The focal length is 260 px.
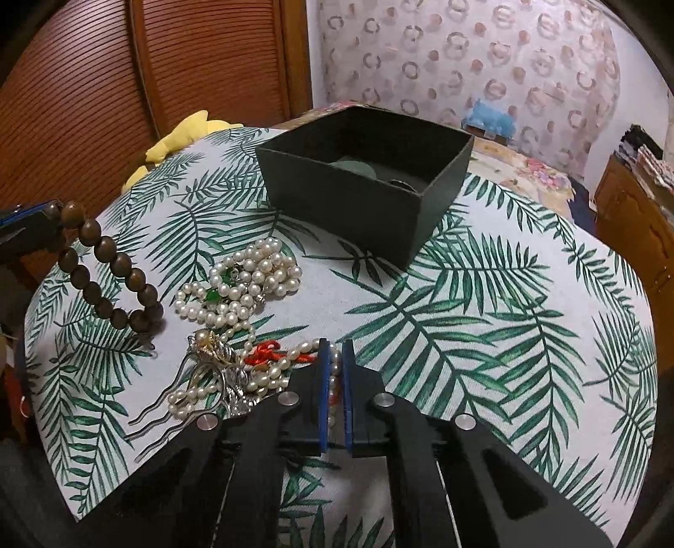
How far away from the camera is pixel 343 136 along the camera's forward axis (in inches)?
9.22

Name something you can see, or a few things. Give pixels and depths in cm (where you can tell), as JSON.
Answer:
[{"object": "red cord", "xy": [264, 353]}, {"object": "leaf-print cloth", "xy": [485, 316], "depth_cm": 13.7}, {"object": "open black box", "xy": [362, 186], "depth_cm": 13.3}, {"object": "bracelet", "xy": [105, 270]}]

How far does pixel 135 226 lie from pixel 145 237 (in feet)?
0.133

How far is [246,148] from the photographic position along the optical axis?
0.302 m

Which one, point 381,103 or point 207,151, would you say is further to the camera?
point 381,103

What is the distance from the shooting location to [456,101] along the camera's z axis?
139.1 cm

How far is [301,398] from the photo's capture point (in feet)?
0.263

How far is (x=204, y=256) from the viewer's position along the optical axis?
0.181 metres

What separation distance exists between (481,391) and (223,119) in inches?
47.83

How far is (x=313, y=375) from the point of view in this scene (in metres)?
0.094

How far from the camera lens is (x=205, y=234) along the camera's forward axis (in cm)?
19.8

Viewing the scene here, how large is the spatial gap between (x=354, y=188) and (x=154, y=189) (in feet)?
0.966

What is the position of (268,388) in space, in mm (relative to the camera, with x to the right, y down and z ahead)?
(-33, 51, 118)

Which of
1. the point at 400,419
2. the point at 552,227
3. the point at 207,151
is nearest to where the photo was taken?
the point at 400,419

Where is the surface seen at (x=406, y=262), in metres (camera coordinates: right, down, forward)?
(0.044, -0.014, 0.156)

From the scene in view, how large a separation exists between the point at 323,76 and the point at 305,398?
8.162 ft

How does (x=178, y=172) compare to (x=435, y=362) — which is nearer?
(x=435, y=362)

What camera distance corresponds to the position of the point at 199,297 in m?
0.158
